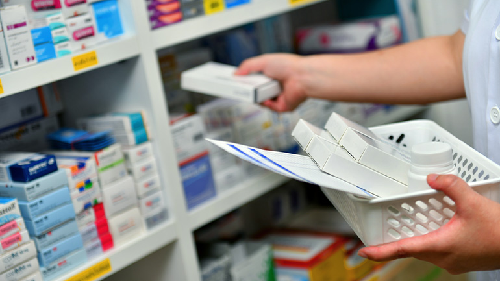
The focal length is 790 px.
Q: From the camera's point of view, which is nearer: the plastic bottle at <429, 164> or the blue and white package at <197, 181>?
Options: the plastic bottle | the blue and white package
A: the plastic bottle
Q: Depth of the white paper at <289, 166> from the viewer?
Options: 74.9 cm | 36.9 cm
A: 74.9 cm
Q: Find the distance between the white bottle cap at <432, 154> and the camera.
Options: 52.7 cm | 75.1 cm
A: 75.1 cm
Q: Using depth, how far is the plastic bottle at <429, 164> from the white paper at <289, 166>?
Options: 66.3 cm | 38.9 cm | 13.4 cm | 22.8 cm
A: 13.4 cm
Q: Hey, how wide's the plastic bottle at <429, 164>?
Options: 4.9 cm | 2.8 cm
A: 4.9 cm
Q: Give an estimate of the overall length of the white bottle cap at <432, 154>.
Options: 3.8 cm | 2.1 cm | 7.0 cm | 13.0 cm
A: 3.8 cm
